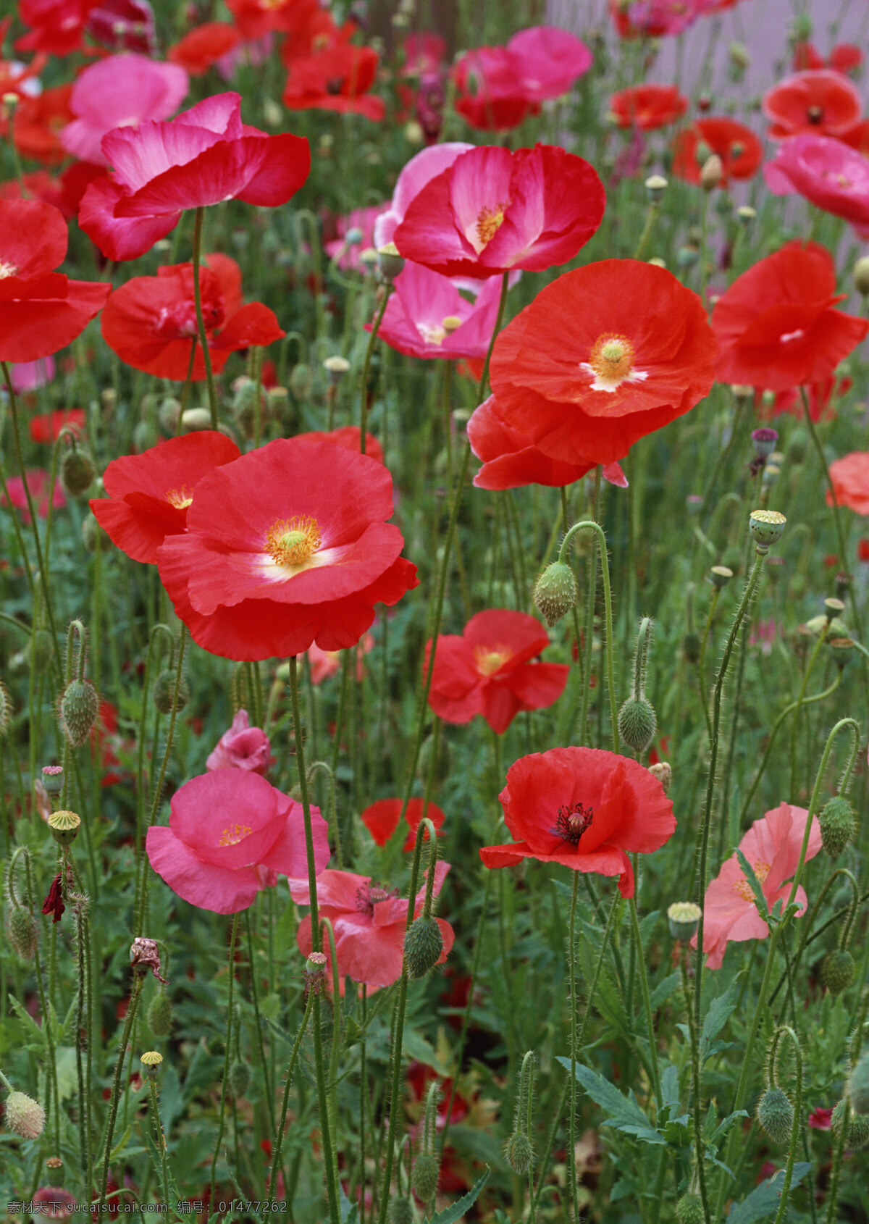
does the red poppy flower at (x=288, y=551) sit further than 68 cm away from the lens
(yes/no) no
does pixel (x=245, y=544) sit further than 20 cm away from the lens
(yes/no) yes
does the pink poppy flower at (x=186, y=174) sit further than 80 cm away from the lens
(yes/no) no
does the green seed pod at (x=79, y=711) sit further than 100 cm away from the lens
(yes/no) no
does the green leaf at (x=615, y=1104) sit further than 110 cm away from the lens
(yes/no) no
